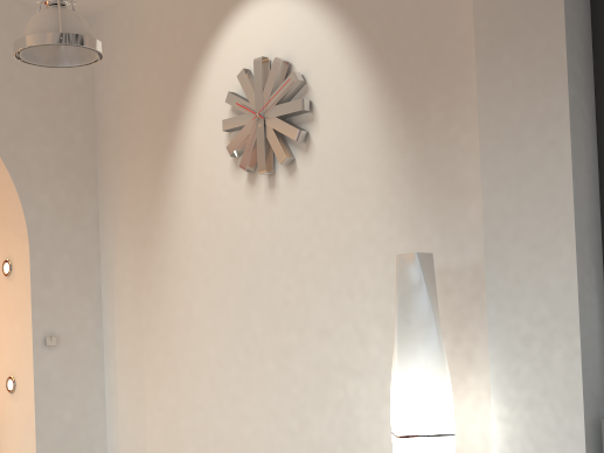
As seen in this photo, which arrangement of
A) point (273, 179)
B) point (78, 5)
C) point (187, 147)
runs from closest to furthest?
point (273, 179), point (187, 147), point (78, 5)

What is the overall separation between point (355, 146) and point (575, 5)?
1.27 meters

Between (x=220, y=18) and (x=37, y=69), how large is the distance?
1242mm

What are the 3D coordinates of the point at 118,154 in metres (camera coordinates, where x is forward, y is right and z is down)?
(6.25, -1.10, -0.43)

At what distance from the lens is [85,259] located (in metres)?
6.26

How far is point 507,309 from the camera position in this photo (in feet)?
13.4

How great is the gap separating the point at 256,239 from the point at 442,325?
125cm

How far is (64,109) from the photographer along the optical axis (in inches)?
247

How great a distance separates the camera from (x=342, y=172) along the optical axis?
4.99 m

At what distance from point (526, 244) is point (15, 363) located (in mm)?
3322

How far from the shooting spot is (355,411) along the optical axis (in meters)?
4.86

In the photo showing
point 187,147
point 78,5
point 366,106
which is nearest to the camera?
point 366,106

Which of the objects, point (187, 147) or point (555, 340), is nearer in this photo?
point (555, 340)

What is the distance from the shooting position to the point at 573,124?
3973mm

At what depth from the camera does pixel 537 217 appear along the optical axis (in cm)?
403

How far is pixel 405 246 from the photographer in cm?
471

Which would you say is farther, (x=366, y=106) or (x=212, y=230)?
(x=212, y=230)

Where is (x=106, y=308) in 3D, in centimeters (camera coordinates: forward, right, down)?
(627, -119, 50)

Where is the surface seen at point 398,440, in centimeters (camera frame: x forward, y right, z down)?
(403, 38, 84)

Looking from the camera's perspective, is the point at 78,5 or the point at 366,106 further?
the point at 78,5

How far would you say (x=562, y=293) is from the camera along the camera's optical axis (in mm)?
3931

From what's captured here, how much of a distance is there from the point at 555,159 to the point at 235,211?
2010mm

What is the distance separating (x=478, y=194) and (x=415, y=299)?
2.01 ft
